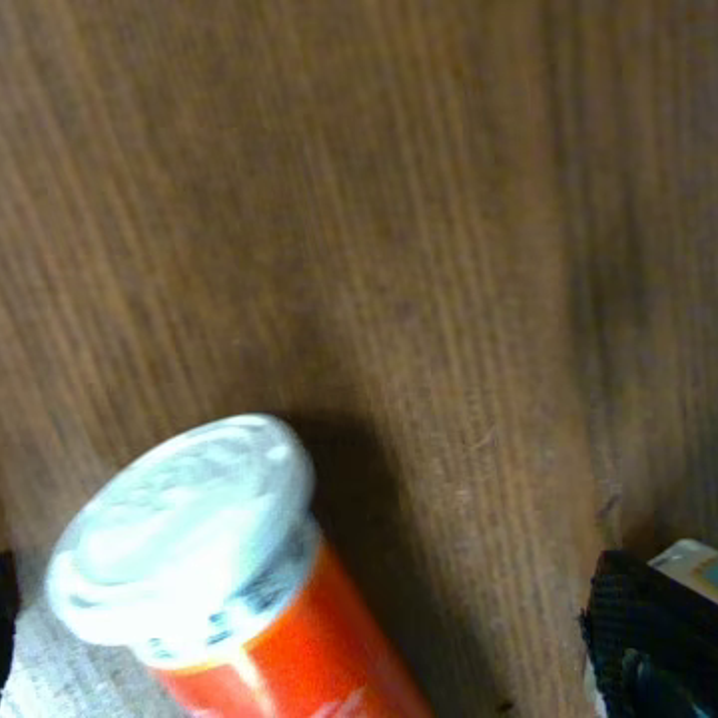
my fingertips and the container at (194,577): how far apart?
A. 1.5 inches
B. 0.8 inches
B

